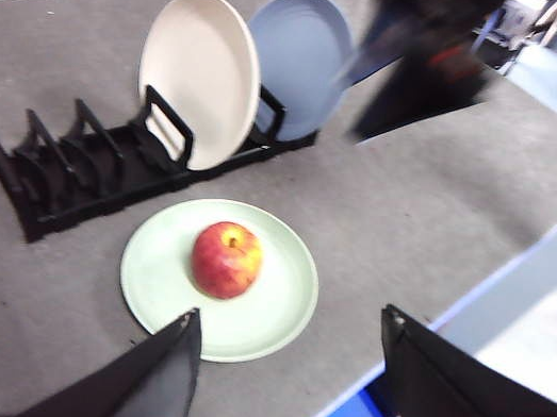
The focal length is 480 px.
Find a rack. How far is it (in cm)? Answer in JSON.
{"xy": [63, 182], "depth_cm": 52.6}
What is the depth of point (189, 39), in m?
0.58
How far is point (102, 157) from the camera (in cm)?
57.6
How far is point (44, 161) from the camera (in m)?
0.55
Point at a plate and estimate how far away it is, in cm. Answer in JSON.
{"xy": [247, 326], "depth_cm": 48.8}
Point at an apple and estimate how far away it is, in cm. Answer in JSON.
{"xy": [226, 251], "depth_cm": 46.4}
